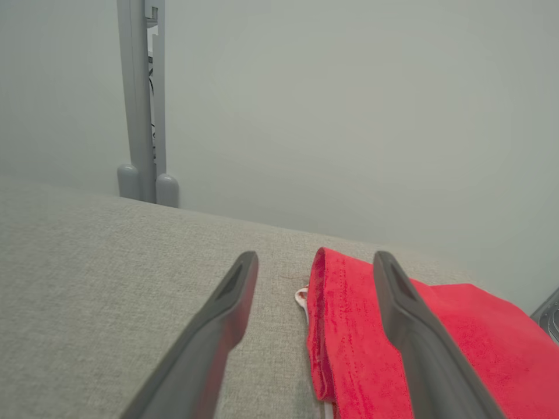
The camera is separated from the garment near 506,349 by six inches.
Of point 357,199 and point 269,20, the one sitting further away is point 357,199.
The camera sees point 46,396 at a depth of five inches.
Of point 463,300 and point 88,197, the more remote from the camera is point 88,197.
From the look of it, point 516,393 is six inches from the camera.
